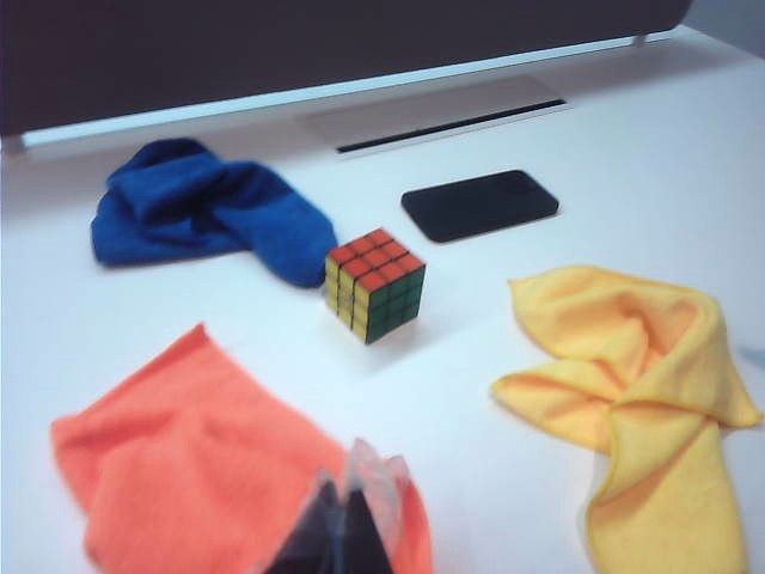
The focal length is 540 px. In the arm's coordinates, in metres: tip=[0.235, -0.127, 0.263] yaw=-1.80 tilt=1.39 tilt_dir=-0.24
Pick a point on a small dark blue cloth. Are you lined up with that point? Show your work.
Small dark blue cloth: at (176, 202)
Going straight down, the gripper lands: below the image
Error right in the image ≈ -0.180 m
Error up in the image ≈ 0.370 m
Image right, in the arm's axes = (cos(yaw), sin(yaw)) = (cos(-1.80), sin(-1.80)) = (-0.227, -0.974)
Image up, in the arm's axes = (-sin(yaw), cos(yaw)) = (0.974, -0.227)
Move = error right * image right + error up * image up = -0.180 * (-0.227, -0.974) + 0.370 * (0.974, -0.227) = (0.401, 0.091) m
New position = tip + move = (0.235, -0.127) + (0.401, 0.091) = (0.636, -0.036) m
Distance to move = sqrt(0.401^2 + 0.091^2) = 0.411 m
Lined up (within 0.02 m)? 0.411 >= 0.02, so no
